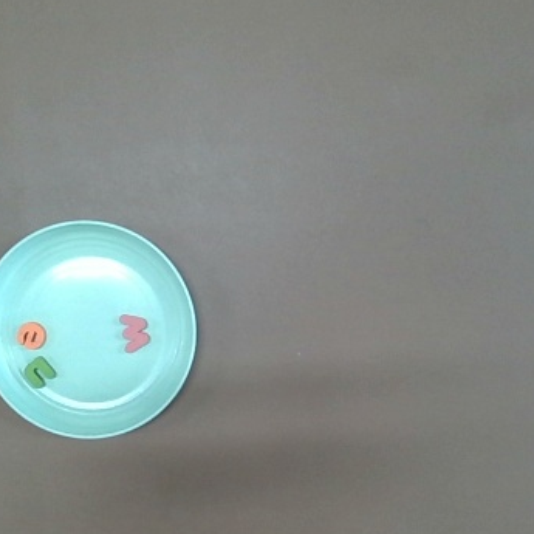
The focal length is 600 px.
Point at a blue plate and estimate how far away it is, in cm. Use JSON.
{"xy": [85, 310], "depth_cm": 55.8}
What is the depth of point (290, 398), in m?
0.57
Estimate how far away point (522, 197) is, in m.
0.54
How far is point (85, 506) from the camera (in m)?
0.59
